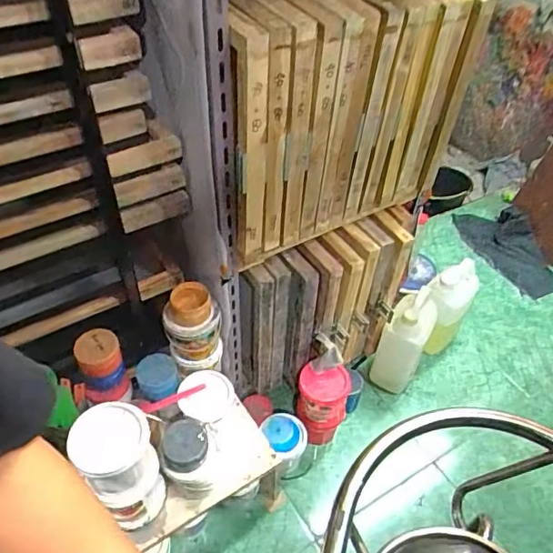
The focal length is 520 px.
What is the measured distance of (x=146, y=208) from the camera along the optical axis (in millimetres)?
1101

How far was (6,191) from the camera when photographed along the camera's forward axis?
36.61 inches

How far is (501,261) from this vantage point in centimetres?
209.7

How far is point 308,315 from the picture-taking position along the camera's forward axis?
4.169 feet

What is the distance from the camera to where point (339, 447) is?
1.51 m

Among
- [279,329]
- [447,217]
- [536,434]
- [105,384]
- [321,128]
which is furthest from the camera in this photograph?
[447,217]

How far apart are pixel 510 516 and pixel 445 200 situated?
4.324 feet

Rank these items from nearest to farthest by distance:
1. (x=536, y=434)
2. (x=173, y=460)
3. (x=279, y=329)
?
(x=536, y=434), (x=173, y=460), (x=279, y=329)

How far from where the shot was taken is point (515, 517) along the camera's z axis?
1.44 metres

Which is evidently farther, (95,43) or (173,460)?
(173,460)

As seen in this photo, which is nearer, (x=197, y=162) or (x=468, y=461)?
(x=197, y=162)

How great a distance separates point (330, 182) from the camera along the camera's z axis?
1069 mm

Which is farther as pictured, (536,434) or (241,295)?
(241,295)

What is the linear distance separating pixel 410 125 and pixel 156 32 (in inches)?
21.27

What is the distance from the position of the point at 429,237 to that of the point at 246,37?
60.15 inches

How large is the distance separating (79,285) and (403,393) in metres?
1.04

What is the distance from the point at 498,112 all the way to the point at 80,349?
7.859 ft

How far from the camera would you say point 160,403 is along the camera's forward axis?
1.22 m

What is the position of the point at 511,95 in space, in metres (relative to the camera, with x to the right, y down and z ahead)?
(1.155, -0.892, 2.549)

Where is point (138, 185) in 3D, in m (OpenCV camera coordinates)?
(-0.278, -0.185, 1.048)

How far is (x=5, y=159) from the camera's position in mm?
889

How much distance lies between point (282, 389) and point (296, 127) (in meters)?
0.88

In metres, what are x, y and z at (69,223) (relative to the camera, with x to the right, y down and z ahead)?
(-0.408, -0.105, 1.023)
